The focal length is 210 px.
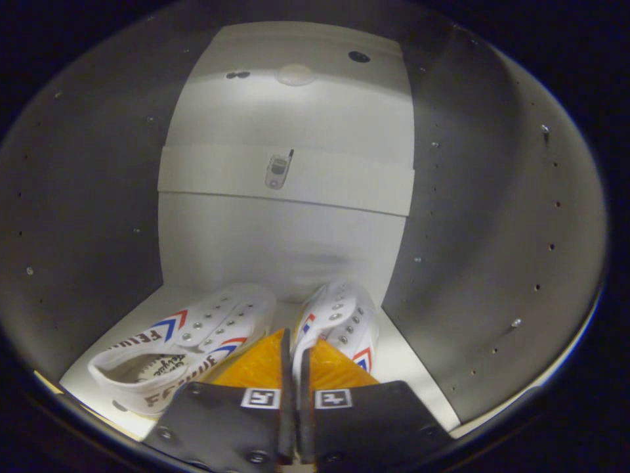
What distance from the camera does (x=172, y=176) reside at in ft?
0.749

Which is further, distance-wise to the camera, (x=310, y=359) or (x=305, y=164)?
(x=305, y=164)

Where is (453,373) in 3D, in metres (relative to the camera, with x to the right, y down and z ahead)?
(0.125, 0.133, 0.118)

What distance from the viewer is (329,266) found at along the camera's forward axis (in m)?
0.279

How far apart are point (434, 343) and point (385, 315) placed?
0.112m

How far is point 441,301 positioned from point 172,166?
362 mm

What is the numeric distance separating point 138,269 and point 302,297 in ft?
0.745

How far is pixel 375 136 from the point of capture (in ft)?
0.811

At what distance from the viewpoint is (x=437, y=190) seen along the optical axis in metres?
0.208

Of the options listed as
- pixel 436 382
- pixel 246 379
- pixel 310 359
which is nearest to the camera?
pixel 246 379

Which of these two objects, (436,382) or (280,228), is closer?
(436,382)

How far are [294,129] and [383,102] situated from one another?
14.0 cm

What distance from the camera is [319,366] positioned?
9.1cm

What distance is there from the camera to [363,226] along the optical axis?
27.1cm

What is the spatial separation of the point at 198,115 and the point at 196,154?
6.8 cm

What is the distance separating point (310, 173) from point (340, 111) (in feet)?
0.362

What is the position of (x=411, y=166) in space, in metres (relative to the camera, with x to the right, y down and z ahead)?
(0.132, -0.109, 0.258)

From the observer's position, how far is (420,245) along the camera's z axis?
231 mm

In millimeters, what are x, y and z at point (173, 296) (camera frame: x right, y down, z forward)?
(-194, 94, 239)

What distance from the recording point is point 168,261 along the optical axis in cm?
25.6

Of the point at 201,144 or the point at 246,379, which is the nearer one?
the point at 246,379

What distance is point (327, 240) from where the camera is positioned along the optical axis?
0.271 m

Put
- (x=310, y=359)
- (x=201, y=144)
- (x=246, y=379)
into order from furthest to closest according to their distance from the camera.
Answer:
(x=201, y=144)
(x=310, y=359)
(x=246, y=379)
